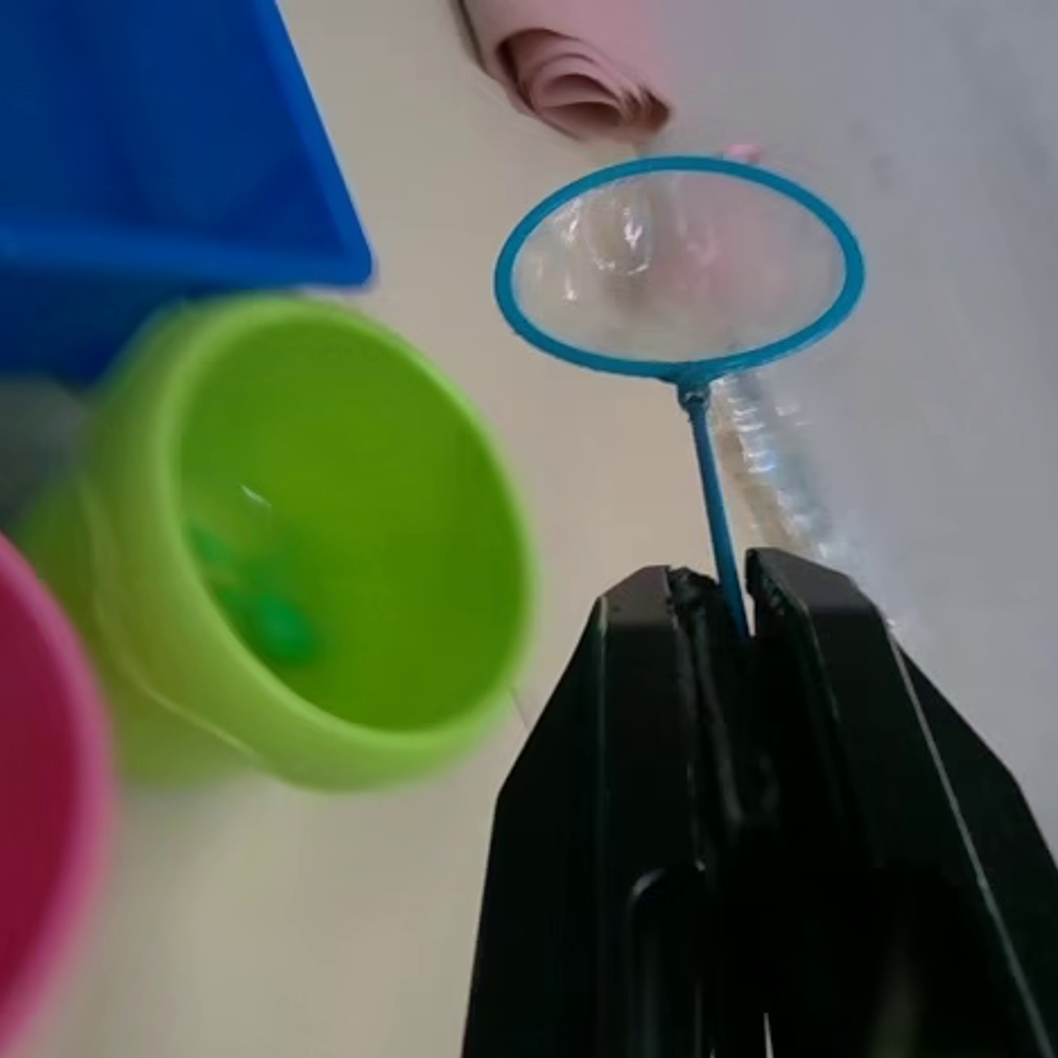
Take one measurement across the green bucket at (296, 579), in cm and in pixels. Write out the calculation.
Actual size ≈ 10.8 cm
Edge pixels: (174, 314), (391, 782)
Size in the image = sqrt((391 - 174)^2 + (782 - 314)^2) = 516 px
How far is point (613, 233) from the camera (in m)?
0.190
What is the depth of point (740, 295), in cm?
18.1
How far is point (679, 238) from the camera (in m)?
0.190
